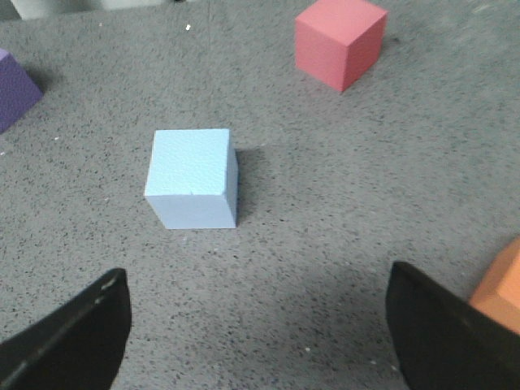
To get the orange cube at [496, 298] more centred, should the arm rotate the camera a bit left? no
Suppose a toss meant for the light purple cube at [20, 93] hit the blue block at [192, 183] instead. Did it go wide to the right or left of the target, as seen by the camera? right
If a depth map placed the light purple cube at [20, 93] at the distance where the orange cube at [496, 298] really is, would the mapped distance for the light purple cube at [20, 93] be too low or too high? too low
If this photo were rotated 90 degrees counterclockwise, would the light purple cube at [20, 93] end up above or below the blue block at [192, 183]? below
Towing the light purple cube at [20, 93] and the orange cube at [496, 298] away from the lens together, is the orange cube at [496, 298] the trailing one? yes
